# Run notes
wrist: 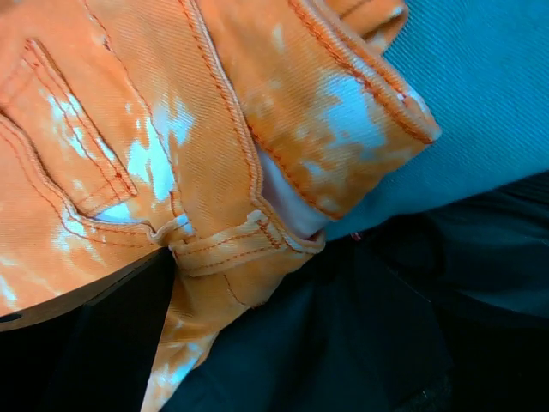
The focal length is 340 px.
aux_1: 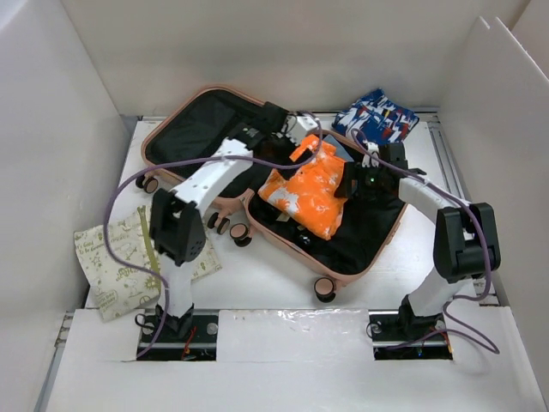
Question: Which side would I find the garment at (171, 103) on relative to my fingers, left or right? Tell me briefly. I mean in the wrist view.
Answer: left

